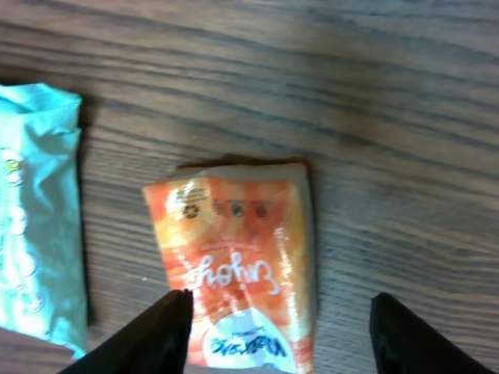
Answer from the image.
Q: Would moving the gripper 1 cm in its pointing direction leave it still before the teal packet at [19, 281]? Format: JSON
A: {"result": true}
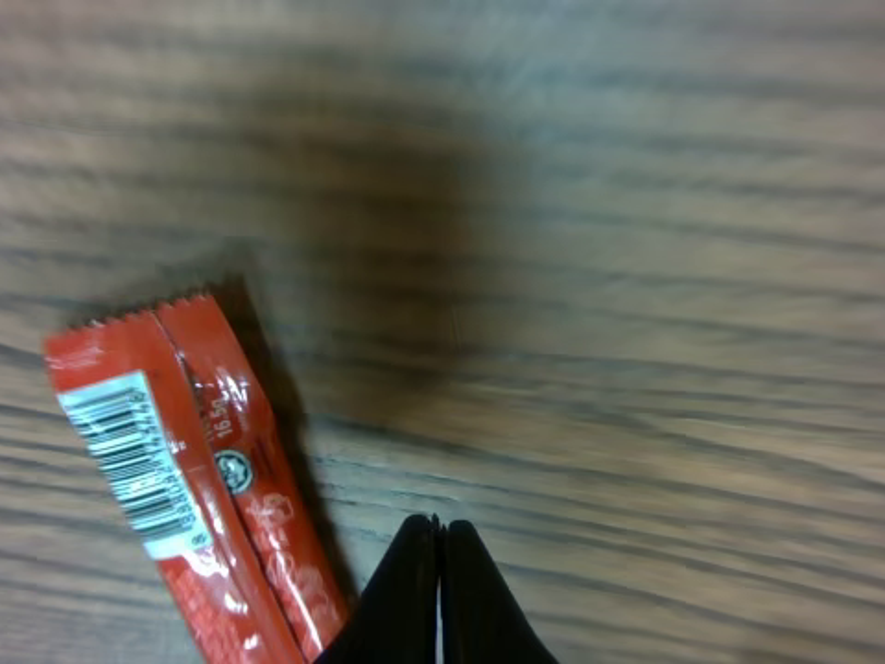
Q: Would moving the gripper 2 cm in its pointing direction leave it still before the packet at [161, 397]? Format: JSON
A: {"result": false}
